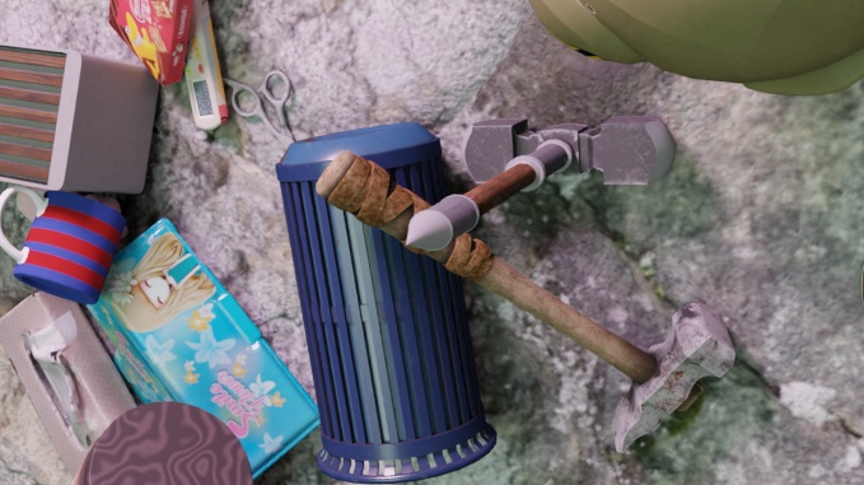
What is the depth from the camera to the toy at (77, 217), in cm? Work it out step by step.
Edges: (35, 217), (126, 229)
Physical size across the view: about 8.5 cm
Apparent size = sqrt((126 - 35)^2 + (229 - 217)^2) = 92 px
Focal length: about 1170 px
Depth = focal length * physical size / apparent size = 1170 * 8.5 / 92 = 108.1 cm
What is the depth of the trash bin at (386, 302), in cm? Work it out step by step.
Edges: (345, 131), (414, 480)
Physical size across the view: about 27.2 cm
Apparent size = sqrt((414 - 345)^2 + (480 - 131)^2) = 356 px
Depth = focal length * physical size / apparent size = 1170 * 27.2 / 356 = 89.4 cm
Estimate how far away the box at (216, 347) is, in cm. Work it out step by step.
Edges: (114, 260), (279, 459)
Physical size across the view: about 23.0 cm
Apparent size = sqrt((279 - 114)^2 + (459 - 260)^2) = 259 px
Depth = focal length * physical size / apparent size = 1170 * 23.0 / 259 = 103.9 cm
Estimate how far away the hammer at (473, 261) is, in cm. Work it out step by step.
Edges: (338, 152), (658, 427)
Physical size across the view: about 29.6 cm
Apparent size = sqrt((658 - 338)^2 + (427 - 152)^2) = 422 px
Depth = focal length * physical size / apparent size = 1170 * 29.6 / 422 = 82.1 cm
